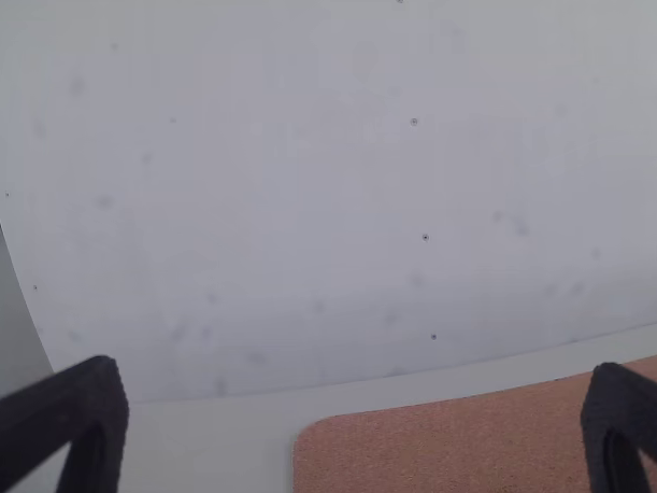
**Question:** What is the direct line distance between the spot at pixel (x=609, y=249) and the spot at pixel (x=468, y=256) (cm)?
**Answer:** 21.4 cm.

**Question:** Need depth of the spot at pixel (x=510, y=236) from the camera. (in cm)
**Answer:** 74.4 cm.

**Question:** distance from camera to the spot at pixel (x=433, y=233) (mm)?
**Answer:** 739 mm.

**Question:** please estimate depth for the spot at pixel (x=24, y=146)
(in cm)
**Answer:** 67.2 cm.

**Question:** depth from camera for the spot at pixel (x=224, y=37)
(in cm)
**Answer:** 63.4 cm.

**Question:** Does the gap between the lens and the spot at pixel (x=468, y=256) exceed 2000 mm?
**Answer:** No.

